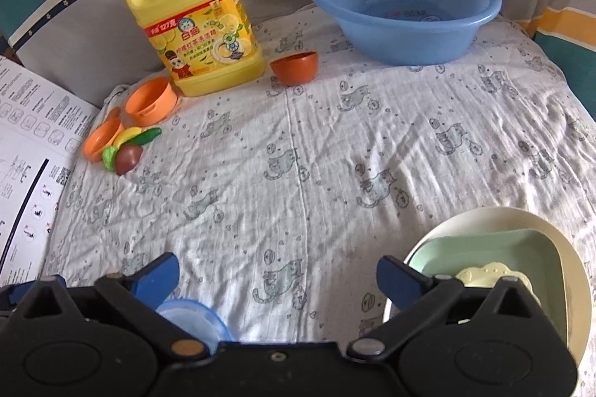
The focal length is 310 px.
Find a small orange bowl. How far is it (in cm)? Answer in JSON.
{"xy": [294, 66], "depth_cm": 37.6}
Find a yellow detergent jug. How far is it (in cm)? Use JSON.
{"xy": [199, 34], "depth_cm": 38.8}
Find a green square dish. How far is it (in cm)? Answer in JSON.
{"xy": [505, 253], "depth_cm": 19.8}
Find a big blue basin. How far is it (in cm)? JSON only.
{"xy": [404, 3], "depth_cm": 43.6}
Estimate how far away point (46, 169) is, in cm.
51.8
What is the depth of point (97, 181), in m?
0.45
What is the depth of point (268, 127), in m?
0.39
